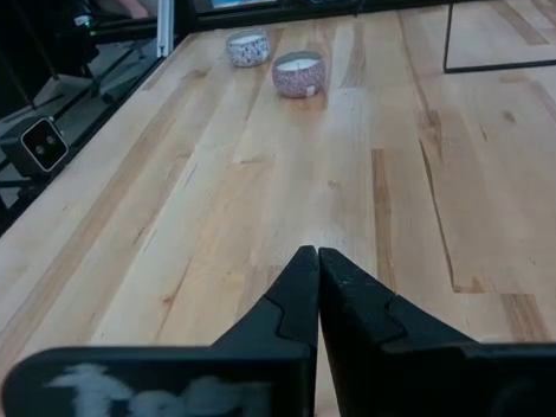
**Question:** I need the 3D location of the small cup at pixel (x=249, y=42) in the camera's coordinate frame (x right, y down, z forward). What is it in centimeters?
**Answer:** (-5.3, -22.0, 52.8)

